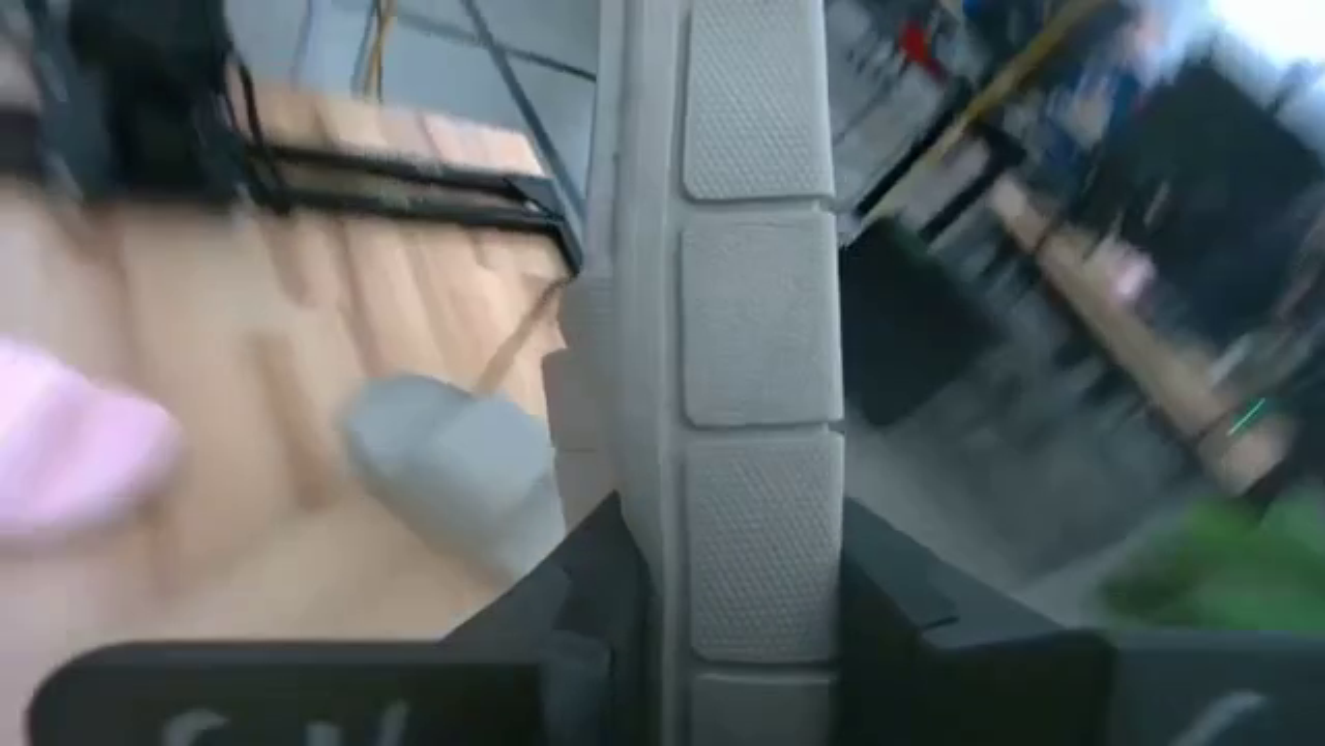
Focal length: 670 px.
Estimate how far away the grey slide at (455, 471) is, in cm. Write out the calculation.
Physical size ≈ 9.6 cm
Edge pixels: (418, 531), (501, 399)
Apparent size = sqrt((501 - 418)^2 + (531 - 399)^2) = 156 px
Depth = focal length * physical size / apparent size = 670 * 9.6 / 156 = 41.2 cm
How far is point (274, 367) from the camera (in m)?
0.481
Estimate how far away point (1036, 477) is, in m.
3.284
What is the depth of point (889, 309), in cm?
254.5
